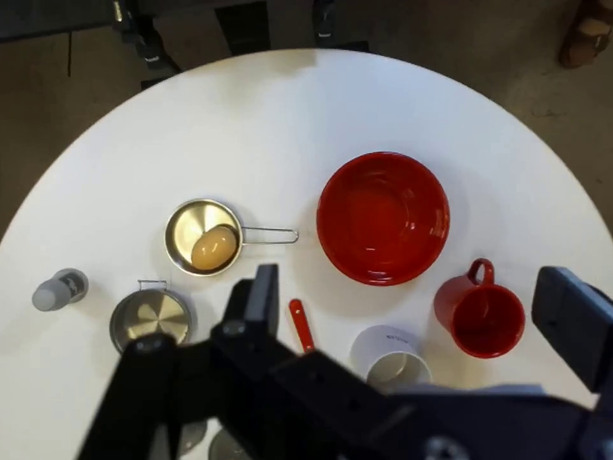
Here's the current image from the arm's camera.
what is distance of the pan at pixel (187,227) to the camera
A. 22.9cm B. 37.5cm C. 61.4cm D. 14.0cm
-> C. 61.4cm
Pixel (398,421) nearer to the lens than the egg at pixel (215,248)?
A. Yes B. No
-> A. Yes
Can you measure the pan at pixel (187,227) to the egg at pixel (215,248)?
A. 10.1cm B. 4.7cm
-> B. 4.7cm
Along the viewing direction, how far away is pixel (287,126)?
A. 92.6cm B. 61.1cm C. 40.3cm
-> B. 61.1cm
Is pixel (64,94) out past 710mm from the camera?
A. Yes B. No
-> A. Yes
